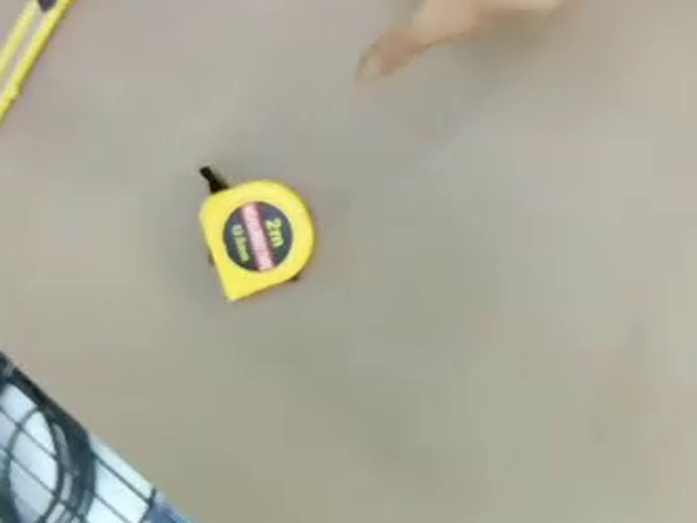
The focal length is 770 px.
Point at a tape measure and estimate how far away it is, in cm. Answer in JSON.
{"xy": [259, 221], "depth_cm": 40.9}
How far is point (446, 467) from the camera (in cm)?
45.2
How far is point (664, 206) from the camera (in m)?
0.401
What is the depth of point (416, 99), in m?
0.404
